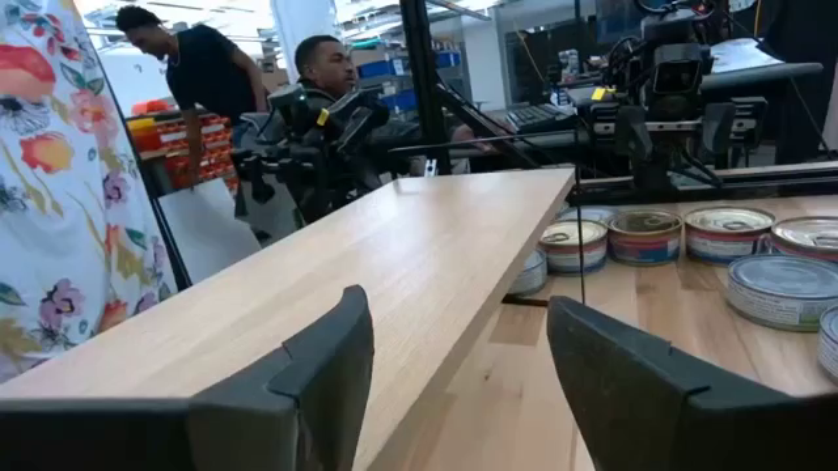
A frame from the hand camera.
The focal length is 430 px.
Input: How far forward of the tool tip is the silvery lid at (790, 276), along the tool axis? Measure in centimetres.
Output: 23.1cm.
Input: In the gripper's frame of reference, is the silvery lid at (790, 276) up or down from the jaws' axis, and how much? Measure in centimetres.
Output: 10.3cm down.
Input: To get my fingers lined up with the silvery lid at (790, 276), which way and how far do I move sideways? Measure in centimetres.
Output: 30.2cm right.
